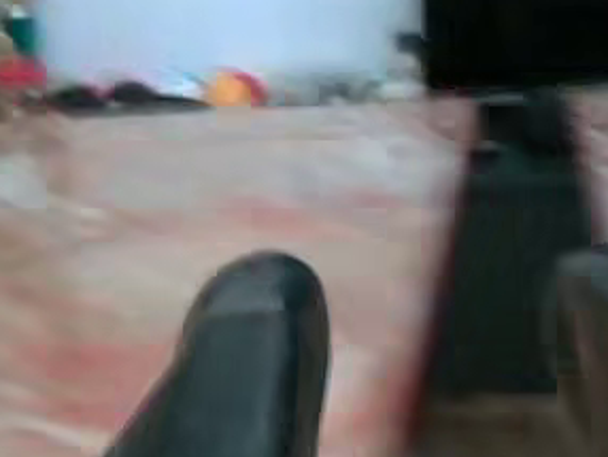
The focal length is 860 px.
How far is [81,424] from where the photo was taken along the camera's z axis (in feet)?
1.110

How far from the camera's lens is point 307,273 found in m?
0.092

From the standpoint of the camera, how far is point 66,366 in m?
0.389

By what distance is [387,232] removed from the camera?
21.12 inches

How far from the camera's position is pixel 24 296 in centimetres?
47.4

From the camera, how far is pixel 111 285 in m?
0.477

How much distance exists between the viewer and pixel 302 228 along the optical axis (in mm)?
554

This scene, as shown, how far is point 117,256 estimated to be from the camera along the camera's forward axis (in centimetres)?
52.7
